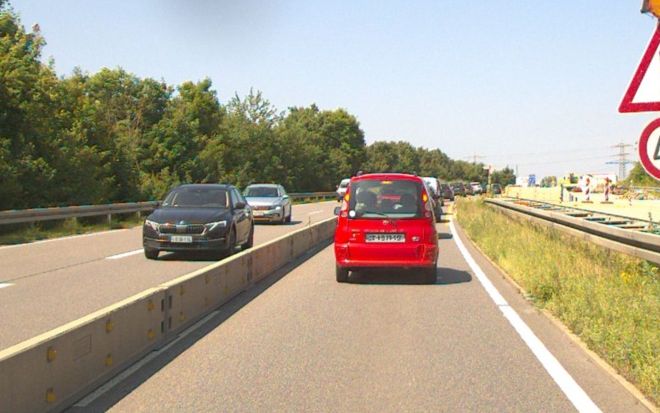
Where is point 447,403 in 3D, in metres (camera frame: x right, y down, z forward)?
(0.84, 1.33, 8.21)

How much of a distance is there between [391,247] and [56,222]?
22988mm

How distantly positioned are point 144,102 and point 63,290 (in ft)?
165

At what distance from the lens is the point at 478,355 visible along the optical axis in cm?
1051

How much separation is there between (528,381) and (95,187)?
3860 centimetres

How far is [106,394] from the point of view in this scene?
8667 millimetres

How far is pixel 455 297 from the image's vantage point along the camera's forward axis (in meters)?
15.8

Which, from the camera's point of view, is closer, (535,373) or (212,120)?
(535,373)

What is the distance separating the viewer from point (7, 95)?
37.5 meters

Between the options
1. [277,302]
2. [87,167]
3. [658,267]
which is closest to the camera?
[658,267]

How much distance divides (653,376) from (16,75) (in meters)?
31.7

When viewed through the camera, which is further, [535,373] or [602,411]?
[535,373]

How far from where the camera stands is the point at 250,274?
17.2 metres

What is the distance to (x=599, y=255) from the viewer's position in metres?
17.5

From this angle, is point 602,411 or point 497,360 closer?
point 602,411

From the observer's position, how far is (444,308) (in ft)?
47.3

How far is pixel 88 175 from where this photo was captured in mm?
43850

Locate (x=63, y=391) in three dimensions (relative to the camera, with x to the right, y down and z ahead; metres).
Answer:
(-1.73, 1.15, 7.72)

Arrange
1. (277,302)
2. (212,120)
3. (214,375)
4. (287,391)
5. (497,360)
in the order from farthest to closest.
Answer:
1. (212,120)
2. (277,302)
3. (497,360)
4. (214,375)
5. (287,391)

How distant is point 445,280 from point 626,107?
5890 millimetres

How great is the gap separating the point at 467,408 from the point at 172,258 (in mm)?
16538

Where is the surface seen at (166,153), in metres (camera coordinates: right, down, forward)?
(-8.98, -2.78, 64.49)

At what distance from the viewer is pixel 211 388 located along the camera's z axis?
8.85 meters
